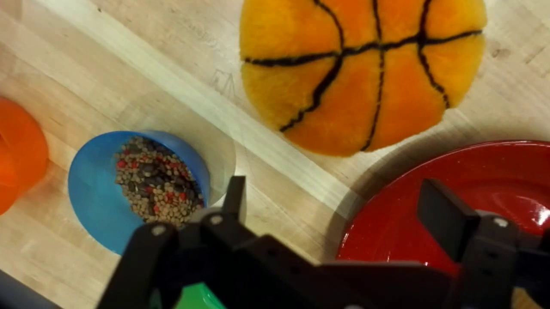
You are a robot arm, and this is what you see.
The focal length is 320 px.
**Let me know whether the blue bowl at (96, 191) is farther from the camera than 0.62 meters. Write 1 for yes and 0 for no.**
0

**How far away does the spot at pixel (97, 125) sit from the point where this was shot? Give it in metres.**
It's 0.295 meters away.

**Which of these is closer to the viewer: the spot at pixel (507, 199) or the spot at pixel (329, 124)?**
The spot at pixel (329, 124) is nearer the lens.

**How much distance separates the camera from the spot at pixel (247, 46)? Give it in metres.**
It's about 0.173 meters away.

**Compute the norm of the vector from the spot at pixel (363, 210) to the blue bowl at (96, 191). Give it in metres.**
Approximately 0.240 meters.

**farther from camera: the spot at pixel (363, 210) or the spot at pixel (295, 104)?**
The spot at pixel (363, 210) is farther.

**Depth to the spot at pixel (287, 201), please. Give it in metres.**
Its depth is about 0.295 meters.

